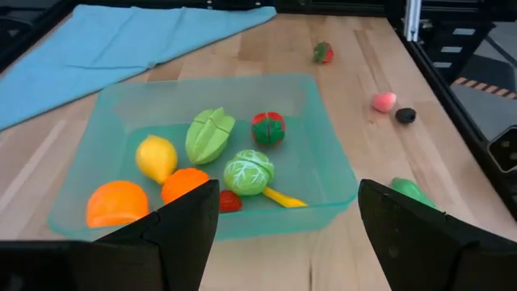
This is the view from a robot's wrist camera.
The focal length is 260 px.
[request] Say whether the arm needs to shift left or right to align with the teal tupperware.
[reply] left
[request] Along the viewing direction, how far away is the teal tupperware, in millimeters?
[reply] 341
